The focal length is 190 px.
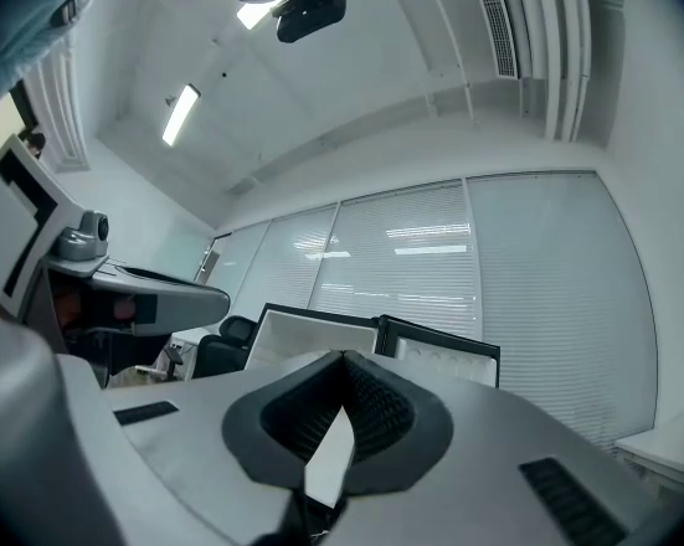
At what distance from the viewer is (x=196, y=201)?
286.2 centimetres

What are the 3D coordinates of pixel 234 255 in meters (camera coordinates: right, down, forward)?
(-1.474, -0.233, 2.353)

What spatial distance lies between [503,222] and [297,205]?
6.237 feet

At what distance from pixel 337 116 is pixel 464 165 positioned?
1.50 m

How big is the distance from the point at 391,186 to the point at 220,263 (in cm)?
251.5

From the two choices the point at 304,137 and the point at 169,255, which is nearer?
the point at 304,137

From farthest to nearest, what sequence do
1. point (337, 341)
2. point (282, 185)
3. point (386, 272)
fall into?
point (282, 185)
point (386, 272)
point (337, 341)

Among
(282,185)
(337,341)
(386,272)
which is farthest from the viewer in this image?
(282,185)

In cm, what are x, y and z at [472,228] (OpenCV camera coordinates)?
(76.5, -25.0, 95.4)

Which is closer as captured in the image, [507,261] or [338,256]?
[507,261]

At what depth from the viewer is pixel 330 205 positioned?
67.78 inches

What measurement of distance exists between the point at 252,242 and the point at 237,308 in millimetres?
872

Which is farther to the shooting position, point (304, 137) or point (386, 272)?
point (304, 137)

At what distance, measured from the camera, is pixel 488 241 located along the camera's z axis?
878 mm

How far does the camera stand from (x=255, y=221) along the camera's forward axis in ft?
7.98

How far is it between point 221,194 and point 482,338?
4414 millimetres

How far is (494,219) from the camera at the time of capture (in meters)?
0.90

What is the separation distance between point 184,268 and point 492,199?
13.631 feet

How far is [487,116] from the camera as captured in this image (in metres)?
1.14

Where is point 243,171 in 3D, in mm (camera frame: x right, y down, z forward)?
(-1692, -1719, 2753)

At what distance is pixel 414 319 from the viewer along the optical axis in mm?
941

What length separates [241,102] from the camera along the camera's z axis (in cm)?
164.0

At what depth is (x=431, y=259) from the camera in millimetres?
1022
